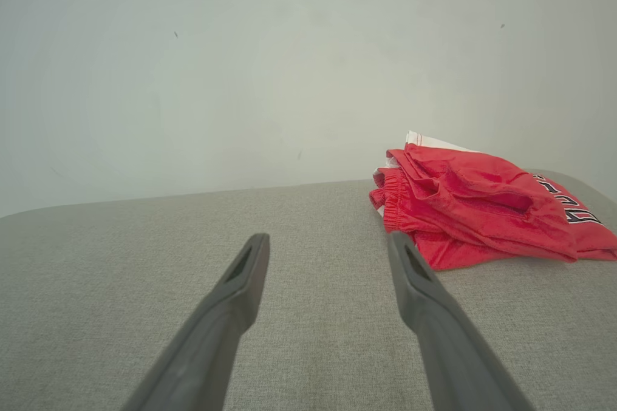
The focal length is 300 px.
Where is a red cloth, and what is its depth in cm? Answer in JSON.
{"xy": [480, 212], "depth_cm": 25.2}
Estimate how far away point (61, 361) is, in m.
0.218
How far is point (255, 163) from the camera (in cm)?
59.8
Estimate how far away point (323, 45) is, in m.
0.495
